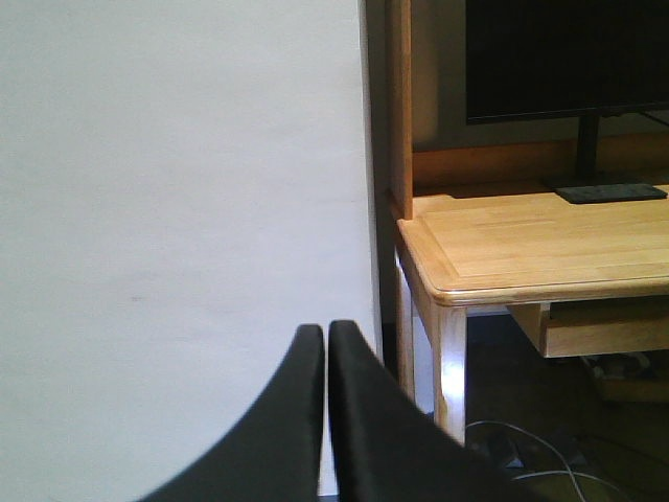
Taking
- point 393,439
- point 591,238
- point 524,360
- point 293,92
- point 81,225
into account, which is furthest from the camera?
point 524,360

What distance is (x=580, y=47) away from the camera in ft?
3.000

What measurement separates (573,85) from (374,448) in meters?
1.013

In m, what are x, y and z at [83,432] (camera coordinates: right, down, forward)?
(-0.496, 0.418, 1.077)

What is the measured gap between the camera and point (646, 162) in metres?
1.128

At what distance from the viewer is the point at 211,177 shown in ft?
2.957

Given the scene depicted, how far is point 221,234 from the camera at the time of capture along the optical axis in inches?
36.93

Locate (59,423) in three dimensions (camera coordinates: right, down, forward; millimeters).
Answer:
(-541, 395, 1069)

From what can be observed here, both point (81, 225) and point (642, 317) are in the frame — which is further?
point (81, 225)

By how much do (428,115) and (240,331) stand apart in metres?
0.601

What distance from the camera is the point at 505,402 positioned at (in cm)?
154.4

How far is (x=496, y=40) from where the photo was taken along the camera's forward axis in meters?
0.908

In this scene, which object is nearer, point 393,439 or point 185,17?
point 393,439

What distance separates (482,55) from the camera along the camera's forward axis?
0.917 meters

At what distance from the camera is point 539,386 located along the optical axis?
1592 mm

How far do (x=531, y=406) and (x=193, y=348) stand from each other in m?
1.026

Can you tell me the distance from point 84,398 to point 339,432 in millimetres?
1108
